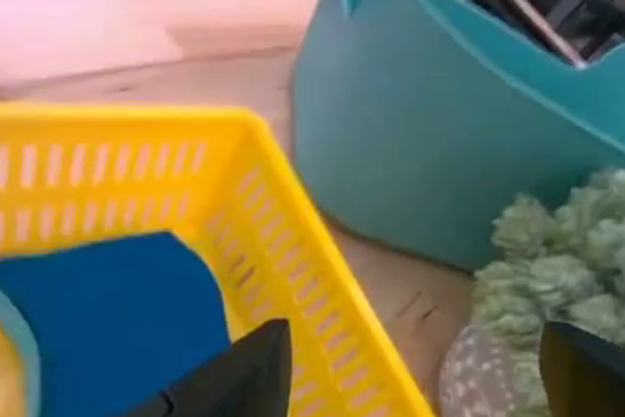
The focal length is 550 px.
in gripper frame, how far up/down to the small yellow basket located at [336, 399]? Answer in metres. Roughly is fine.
Down 0.06 m
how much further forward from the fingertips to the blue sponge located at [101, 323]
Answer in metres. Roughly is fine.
0.06 m
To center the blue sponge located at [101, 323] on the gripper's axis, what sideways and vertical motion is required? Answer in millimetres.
Left 100 mm, then down 28 mm
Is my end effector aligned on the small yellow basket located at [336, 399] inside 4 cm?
No
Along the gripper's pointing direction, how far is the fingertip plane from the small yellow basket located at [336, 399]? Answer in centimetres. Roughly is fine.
7 cm
